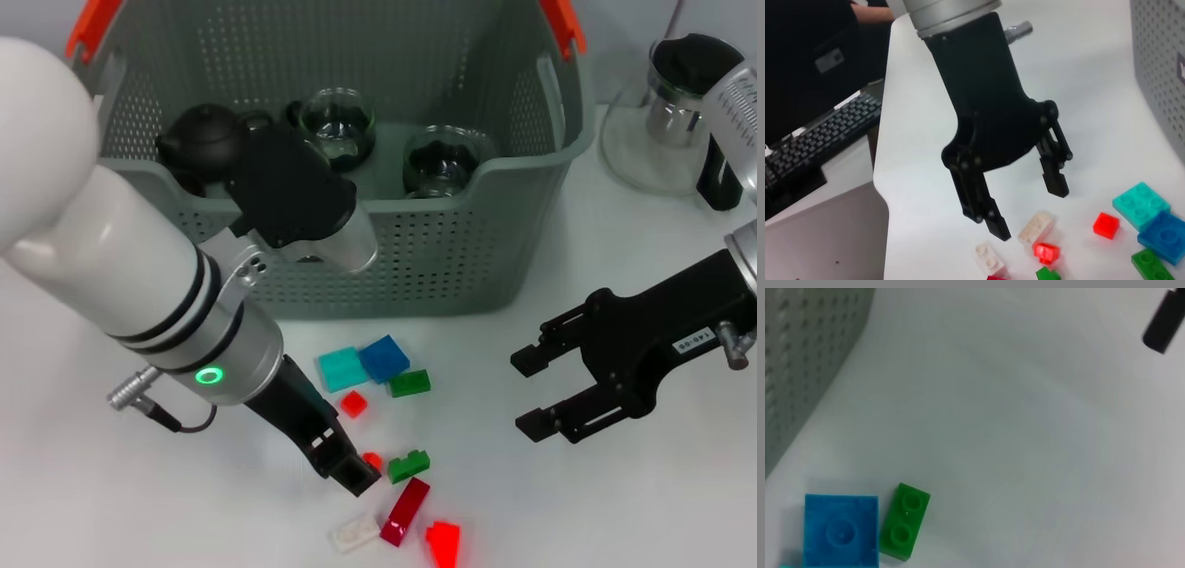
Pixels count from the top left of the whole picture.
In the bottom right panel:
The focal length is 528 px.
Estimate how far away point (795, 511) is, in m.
0.233
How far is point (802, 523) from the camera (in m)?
0.231
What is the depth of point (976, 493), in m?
0.251
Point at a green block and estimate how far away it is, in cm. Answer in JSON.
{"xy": [905, 519], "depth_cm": 23.3}
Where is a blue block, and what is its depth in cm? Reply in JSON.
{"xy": [841, 531], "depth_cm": 22.4}
